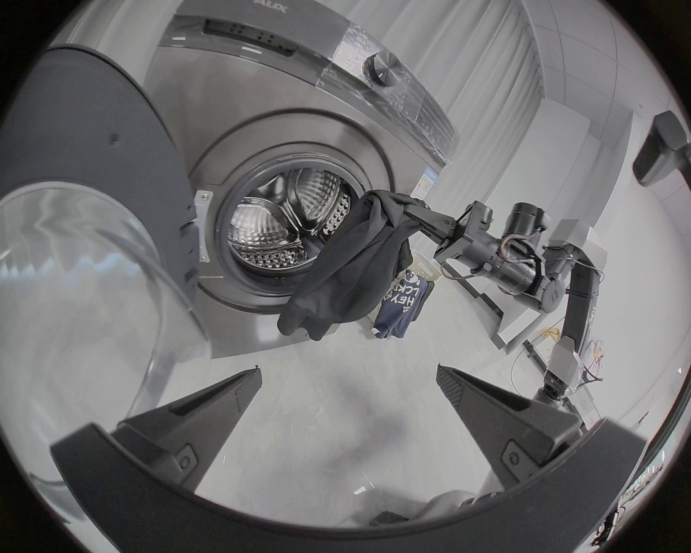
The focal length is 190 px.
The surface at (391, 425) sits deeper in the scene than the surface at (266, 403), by 9 cm.
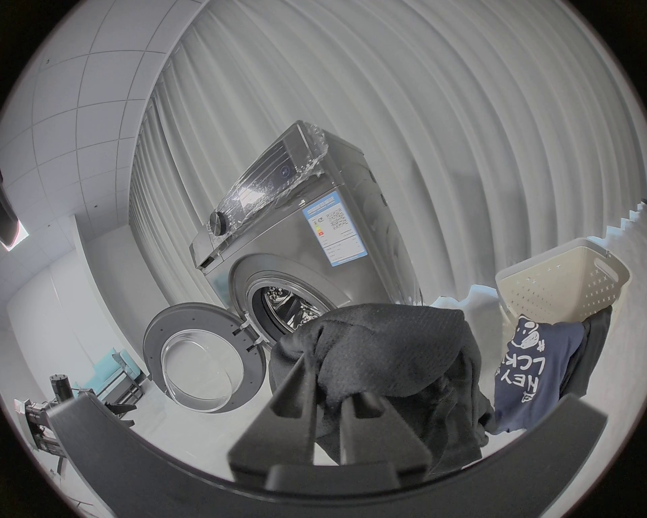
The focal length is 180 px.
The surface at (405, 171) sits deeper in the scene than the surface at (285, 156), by 42 cm.
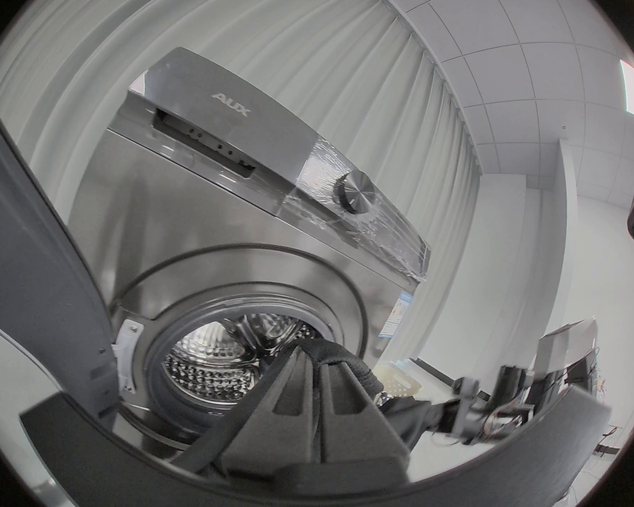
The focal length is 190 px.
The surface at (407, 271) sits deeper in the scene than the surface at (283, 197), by 15 cm.
